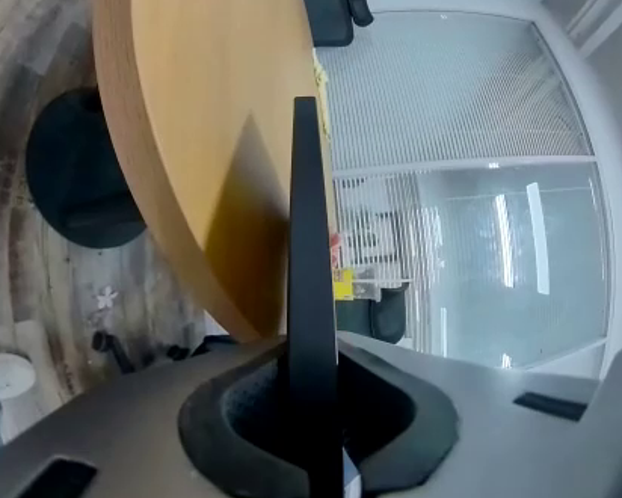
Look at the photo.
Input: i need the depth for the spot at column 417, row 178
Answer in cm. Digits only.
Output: 98.2
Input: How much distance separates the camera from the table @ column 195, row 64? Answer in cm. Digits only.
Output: 7.8
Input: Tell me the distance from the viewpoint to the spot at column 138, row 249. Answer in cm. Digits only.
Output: 87.9
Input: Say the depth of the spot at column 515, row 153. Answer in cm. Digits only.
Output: 86.7
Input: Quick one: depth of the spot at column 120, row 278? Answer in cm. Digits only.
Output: 78.2
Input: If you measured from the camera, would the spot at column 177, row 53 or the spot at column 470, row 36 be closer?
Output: spot at column 177, row 53
